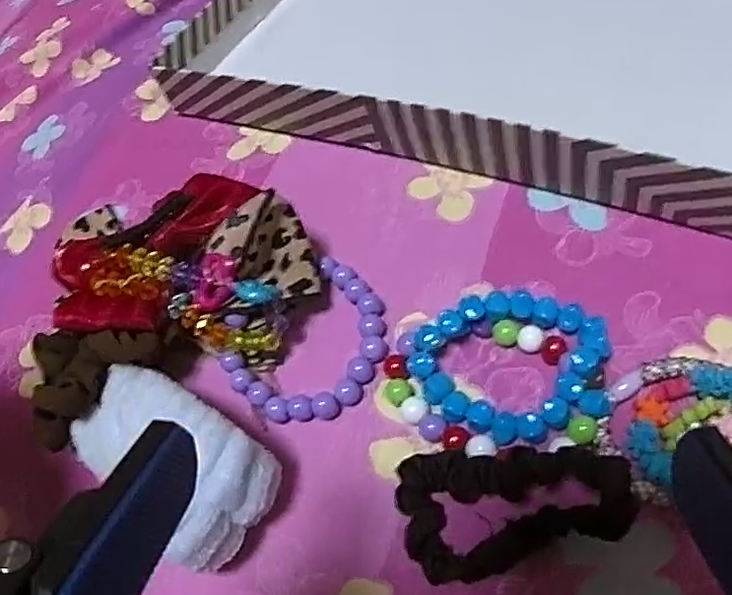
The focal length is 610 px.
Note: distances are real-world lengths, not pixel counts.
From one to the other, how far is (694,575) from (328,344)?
0.508 ft

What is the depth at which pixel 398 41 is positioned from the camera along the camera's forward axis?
0.319 metres

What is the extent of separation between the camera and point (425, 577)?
0.581 feet

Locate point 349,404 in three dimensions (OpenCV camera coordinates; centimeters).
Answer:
(-0.6, 3.8, 21.4)

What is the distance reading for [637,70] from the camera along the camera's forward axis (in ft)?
0.868

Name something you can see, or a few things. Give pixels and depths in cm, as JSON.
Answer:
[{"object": "black scrunchie", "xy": [510, 506], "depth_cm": 18.1}]

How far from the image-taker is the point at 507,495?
0.172m

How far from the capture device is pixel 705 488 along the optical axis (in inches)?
3.56

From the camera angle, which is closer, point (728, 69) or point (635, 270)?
point (635, 270)

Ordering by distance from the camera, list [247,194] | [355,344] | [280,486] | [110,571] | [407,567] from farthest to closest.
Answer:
1. [247,194]
2. [355,344]
3. [280,486]
4. [407,567]
5. [110,571]

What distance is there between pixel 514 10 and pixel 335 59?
4.24 inches

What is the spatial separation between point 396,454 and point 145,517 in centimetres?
12.0

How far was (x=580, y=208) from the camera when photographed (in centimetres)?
23.4

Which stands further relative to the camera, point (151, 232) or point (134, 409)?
point (151, 232)

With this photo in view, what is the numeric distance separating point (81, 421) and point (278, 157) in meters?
0.160

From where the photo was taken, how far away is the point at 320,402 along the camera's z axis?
0.696 feet

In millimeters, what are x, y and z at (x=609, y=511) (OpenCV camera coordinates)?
(67, 62, 154)

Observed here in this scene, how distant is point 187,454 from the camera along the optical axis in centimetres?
11.1
